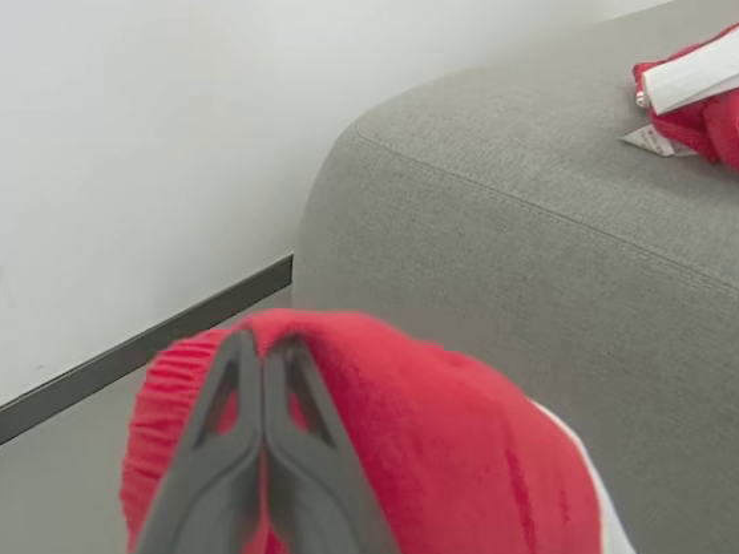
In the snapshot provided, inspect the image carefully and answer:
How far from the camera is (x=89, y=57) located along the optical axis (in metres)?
0.52

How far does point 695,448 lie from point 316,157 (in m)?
0.54

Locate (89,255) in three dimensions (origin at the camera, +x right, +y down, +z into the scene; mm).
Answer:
(-273, -21, 608)

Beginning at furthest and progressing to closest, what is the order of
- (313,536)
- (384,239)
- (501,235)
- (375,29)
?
(375,29) → (384,239) → (501,235) → (313,536)

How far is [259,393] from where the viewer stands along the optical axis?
0.09 m

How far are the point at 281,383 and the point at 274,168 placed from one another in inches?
27.36

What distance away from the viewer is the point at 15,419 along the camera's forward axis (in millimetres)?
619

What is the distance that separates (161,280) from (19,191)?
20.8 cm

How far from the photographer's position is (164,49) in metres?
0.57

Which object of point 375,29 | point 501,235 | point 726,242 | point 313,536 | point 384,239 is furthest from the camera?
point 375,29

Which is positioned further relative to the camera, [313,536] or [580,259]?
[580,259]

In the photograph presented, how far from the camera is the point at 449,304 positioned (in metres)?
0.48

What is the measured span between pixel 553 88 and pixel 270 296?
0.46 metres

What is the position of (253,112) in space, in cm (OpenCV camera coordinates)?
(-12.5, -17.9, 69.1)

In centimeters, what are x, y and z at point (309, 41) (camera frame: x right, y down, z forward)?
(-6.6, -25.9, 70.5)

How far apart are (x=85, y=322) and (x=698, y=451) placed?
0.54 meters

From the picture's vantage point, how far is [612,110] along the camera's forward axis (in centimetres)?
48.7

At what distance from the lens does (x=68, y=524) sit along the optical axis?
1.824 feet

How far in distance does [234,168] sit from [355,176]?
0.24 m

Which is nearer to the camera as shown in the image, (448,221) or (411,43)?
(448,221)

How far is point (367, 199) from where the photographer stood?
509 mm

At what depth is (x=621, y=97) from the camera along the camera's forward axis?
50.5cm
